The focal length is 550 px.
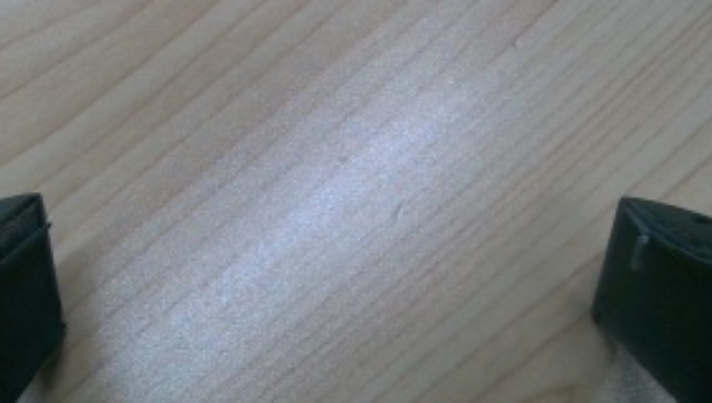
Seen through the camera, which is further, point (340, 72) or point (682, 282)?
point (340, 72)

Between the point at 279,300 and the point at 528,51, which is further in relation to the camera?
the point at 528,51

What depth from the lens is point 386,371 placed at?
0.09m

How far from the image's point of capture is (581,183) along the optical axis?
0.11 metres

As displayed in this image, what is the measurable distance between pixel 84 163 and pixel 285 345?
5.3cm

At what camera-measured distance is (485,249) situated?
0.345ft

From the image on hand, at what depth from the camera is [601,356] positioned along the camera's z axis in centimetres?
9.9

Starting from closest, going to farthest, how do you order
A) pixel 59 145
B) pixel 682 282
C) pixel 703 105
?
1. pixel 682 282
2. pixel 59 145
3. pixel 703 105

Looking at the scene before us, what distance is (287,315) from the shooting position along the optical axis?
0.10 meters

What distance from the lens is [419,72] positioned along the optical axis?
0.12 meters

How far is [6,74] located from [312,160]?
6.7cm

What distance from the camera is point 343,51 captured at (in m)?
0.12

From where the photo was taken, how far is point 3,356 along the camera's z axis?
0.06 m

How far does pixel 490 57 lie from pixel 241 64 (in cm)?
5.4

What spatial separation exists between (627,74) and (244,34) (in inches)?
3.28

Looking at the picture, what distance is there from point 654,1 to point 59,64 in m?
0.14

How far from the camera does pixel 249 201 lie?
0.10 m

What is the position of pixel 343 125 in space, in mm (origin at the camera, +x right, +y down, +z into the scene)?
(-3, -15, 113)

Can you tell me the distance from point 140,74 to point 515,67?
0.08 m

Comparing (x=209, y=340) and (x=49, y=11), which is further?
(x=49, y=11)

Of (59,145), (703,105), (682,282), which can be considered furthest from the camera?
(703,105)

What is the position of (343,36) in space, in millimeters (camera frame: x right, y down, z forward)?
(-3, -36, 122)

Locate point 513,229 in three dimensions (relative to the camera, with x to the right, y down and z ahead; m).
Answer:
(0.029, 0.005, 0.108)
